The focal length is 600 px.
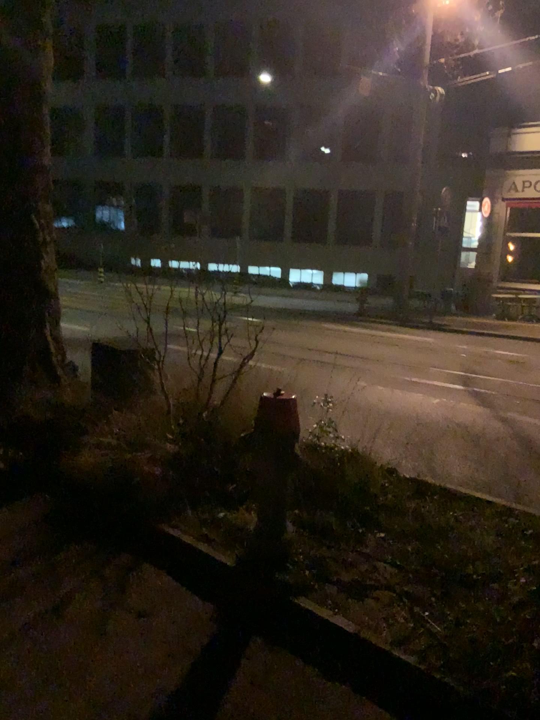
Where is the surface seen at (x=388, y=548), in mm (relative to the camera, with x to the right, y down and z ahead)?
(571, 941, 2873)

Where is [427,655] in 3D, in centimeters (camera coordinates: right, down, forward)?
(57, 109, 216)

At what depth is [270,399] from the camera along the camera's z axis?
2.70 metres

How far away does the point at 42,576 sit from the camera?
2738mm

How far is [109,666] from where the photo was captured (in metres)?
2.16

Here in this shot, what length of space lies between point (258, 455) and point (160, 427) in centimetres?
135

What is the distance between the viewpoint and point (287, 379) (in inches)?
162

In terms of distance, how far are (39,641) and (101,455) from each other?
1389mm

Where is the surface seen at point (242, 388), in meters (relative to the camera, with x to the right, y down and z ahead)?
(-0.18, 0.24, 4.05)

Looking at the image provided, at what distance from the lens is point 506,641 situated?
83.1 inches

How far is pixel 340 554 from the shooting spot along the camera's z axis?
282cm

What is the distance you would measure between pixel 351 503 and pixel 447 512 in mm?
508

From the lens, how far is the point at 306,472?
350 centimetres

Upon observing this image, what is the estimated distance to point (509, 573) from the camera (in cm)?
237

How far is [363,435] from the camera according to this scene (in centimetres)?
380
